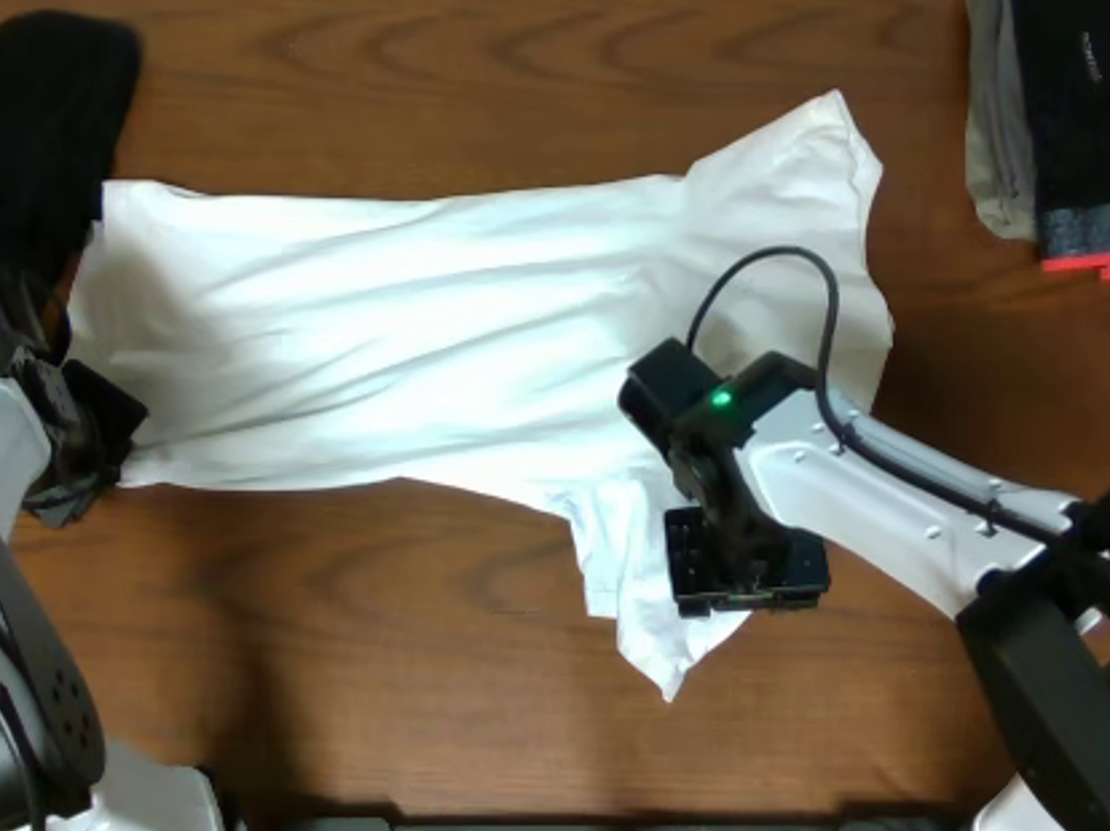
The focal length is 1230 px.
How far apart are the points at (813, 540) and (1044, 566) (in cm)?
32.5
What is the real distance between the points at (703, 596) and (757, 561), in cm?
5.0
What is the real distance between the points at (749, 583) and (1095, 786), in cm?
33.7
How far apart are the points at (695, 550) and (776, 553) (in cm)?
6.6
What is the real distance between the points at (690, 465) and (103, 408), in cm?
42.6
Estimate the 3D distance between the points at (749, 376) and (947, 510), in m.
0.169
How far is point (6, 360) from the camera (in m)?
0.664
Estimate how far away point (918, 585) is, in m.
0.544
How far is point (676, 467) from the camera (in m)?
0.667
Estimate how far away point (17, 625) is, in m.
0.466
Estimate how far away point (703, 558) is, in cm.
79.8
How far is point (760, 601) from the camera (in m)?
0.789
